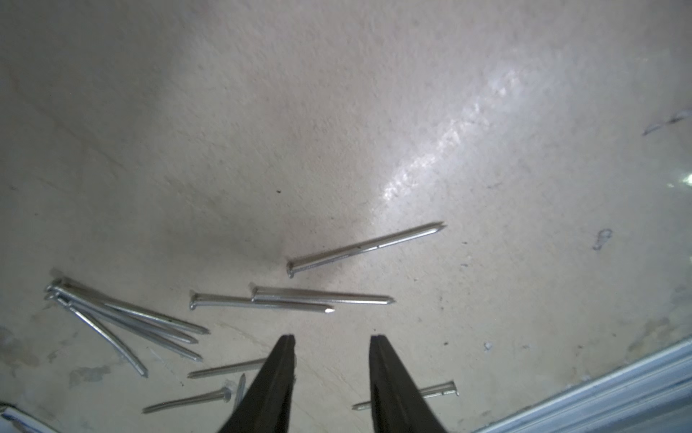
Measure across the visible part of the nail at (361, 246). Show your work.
Actual span ~ 7.4 cm
Edge pixels: (287, 270), (441, 222)
Span in the image = sqrt((441 - 287)**2 + (270 - 222)**2) = 161 px
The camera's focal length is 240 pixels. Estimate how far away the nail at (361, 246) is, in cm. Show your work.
Distance = focal length * actual span / span in the image = 240 * 7.4 / 161 = 11.0 cm
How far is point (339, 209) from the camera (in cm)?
10.4
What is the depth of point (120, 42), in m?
0.077
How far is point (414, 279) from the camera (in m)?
0.123
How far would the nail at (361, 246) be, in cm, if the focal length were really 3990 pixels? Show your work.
Distance = focal length * actual span / span in the image = 3990 * 7.4 / 161 = 183.4 cm
